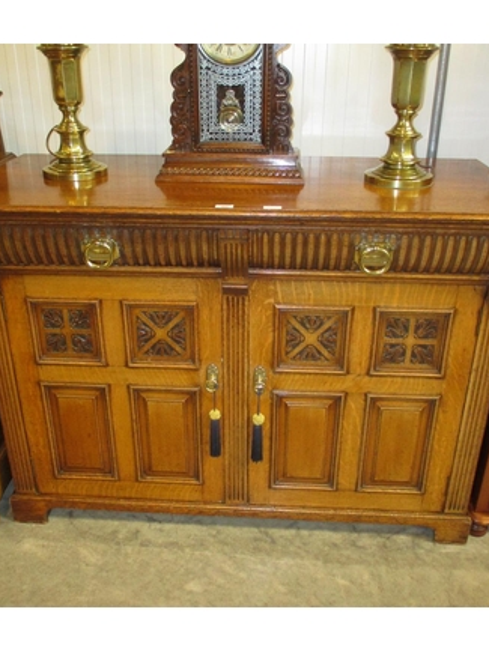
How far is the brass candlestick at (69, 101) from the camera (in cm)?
149.6
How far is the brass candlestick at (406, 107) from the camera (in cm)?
140.5
